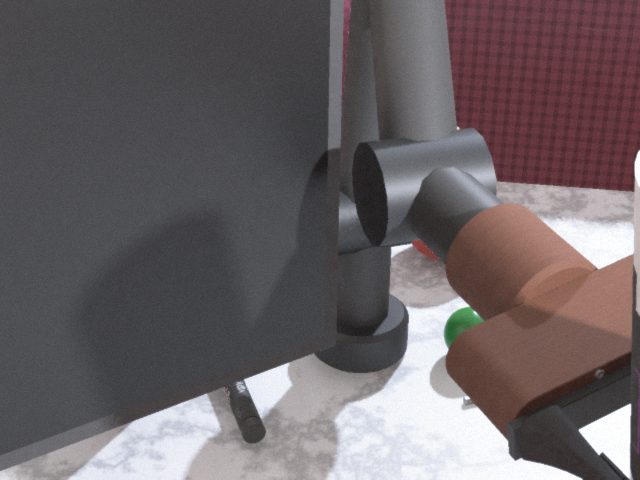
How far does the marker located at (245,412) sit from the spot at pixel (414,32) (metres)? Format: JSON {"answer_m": 0.321}
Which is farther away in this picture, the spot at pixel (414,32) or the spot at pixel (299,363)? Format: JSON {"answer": "spot at pixel (299,363)"}
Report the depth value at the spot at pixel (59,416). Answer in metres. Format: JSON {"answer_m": 0.683}
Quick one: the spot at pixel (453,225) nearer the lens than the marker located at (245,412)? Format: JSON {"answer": true}
